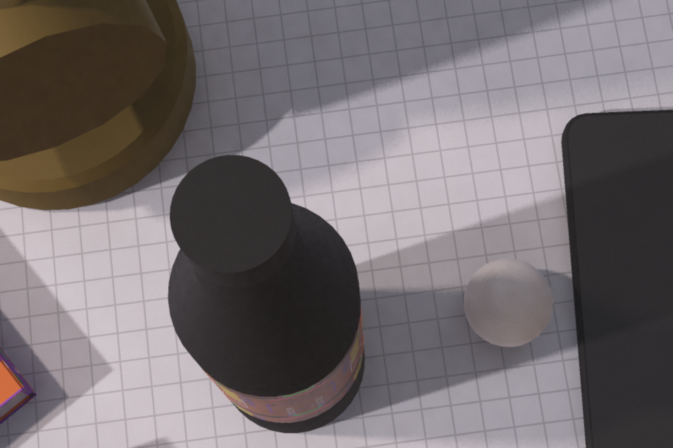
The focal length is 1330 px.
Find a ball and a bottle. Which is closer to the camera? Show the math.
Ball: pixel (508, 302), depth ≈ 51.5 cm
Bottle: pixel (265, 296), depth ≈ 35.3 cm
Compare the depths: 35.3 < 51.5
Closer: bottle
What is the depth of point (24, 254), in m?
0.563
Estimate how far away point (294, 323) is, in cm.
38.2
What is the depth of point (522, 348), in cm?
54.6
